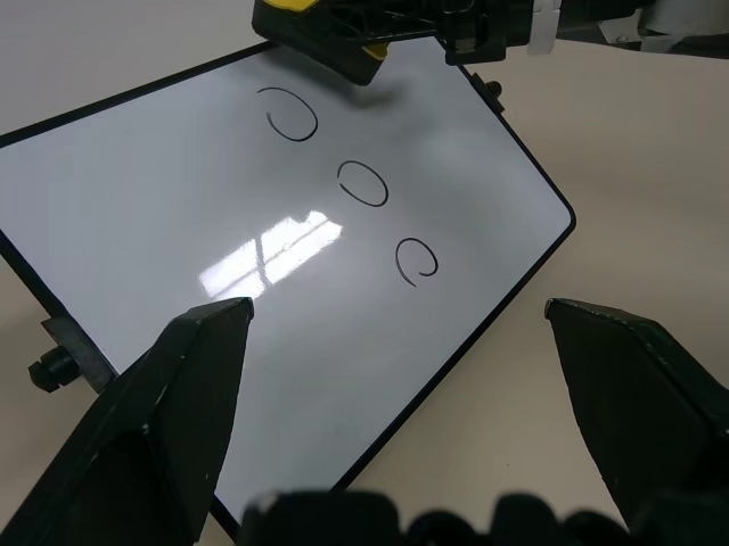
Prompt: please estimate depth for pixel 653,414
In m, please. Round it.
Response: approx. 0.07 m

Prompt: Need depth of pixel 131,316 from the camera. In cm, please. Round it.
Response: approx. 18 cm

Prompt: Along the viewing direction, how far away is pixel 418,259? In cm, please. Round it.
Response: approx. 24 cm

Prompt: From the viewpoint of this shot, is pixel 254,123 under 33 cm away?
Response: yes

